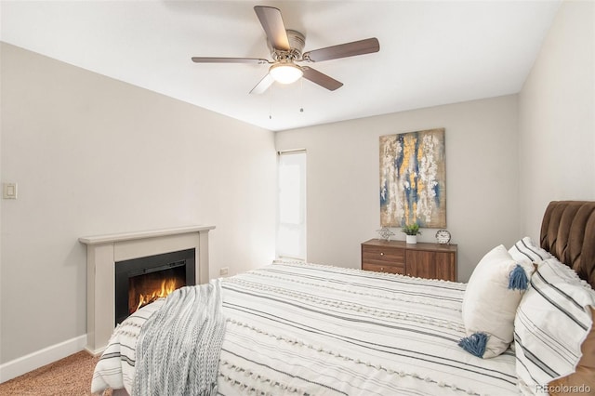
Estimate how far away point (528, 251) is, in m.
1.47
